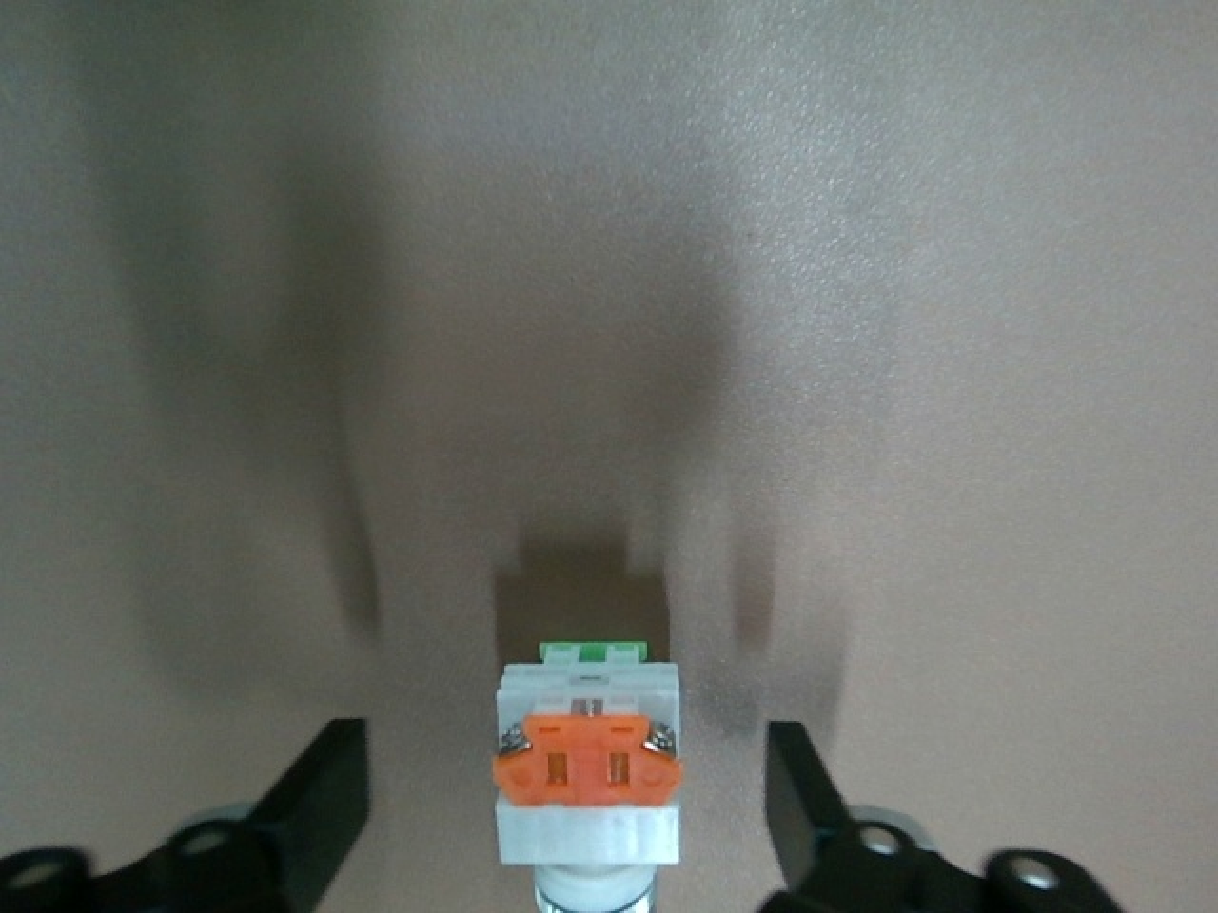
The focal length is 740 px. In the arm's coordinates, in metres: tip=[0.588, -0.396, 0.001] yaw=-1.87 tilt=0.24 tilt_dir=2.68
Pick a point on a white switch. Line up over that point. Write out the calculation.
White switch: pixel (587, 780)
Spot straight below the gripper: (568, 743)
Gap right in the picture ≈ 0.006 m
Gap up in the picture ≈ 0.009 m (measured parallel to the ground, though from here the point appears below the landing spot)
Picture right, in the arm's axes = (cos(yaw), sin(yaw)) = (cos(-1.87), sin(-1.87)) = (-0.295, -0.956)
Picture up, in the arm's axes = (-sin(yaw), cos(yaw)) = (0.956, -0.295)
Move = gap right * picture right + gap up * picture up = 0.006 * (-0.295, -0.956) + 0.009 * (0.956, -0.295) = (0.007, -0.008) m
Goal = tip + move = (0.588, -0.396) + (0.007, -0.008) = (0.595, -0.404) m
Length of the move = sqrt(0.007^2 + (-0.008)^2) = 0.011 m
Lined up to begin with (within 0.02 m)? 0.011 < 0.02, so yes
